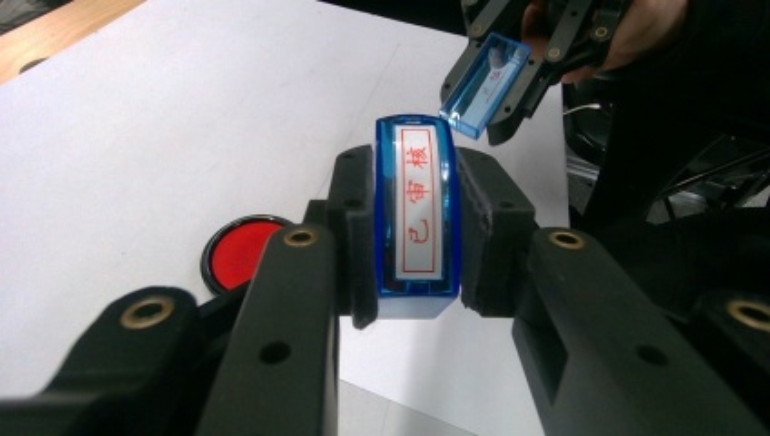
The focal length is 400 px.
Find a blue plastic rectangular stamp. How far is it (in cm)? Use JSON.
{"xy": [471, 104], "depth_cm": 19.1}
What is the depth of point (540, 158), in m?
0.371
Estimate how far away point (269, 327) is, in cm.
5.8
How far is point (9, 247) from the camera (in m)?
0.246
